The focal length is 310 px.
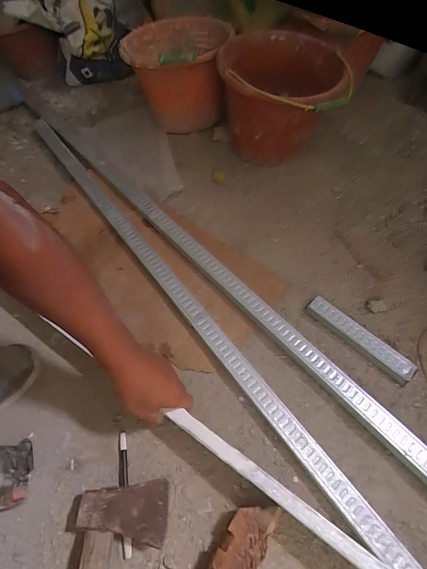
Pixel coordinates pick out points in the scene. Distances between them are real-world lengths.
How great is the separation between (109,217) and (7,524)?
0.534 metres

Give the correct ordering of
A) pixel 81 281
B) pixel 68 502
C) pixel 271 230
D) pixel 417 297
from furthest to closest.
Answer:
1. pixel 271 230
2. pixel 417 297
3. pixel 68 502
4. pixel 81 281

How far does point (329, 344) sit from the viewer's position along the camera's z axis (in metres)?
0.531

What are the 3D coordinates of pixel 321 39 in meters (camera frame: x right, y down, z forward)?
(0.222, -0.506, 0.643)

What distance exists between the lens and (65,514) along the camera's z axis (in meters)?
0.421

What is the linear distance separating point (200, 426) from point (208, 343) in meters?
0.137

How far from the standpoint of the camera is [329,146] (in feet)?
2.539

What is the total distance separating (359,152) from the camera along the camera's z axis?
30.10 inches

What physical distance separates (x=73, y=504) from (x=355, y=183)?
0.791 meters

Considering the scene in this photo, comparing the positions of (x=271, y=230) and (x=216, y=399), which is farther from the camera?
(x=271, y=230)

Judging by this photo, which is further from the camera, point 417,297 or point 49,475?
point 417,297

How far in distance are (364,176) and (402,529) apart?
65.6 cm

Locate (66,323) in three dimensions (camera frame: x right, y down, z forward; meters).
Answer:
(-0.155, 0.042, 0.329)

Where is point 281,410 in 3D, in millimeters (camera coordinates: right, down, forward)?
(100, 186, 460)

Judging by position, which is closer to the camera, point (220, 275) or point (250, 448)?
point (250, 448)

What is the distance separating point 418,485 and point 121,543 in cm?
40.1

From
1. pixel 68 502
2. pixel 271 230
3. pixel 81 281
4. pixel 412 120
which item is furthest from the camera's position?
pixel 412 120

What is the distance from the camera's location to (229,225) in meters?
0.676

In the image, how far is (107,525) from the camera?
38.3 cm

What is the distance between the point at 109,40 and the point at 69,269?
2.834ft

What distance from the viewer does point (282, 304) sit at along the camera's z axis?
0.569 meters

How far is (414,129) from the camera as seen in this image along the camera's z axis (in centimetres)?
78.2

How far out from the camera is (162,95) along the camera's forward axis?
79.3 centimetres
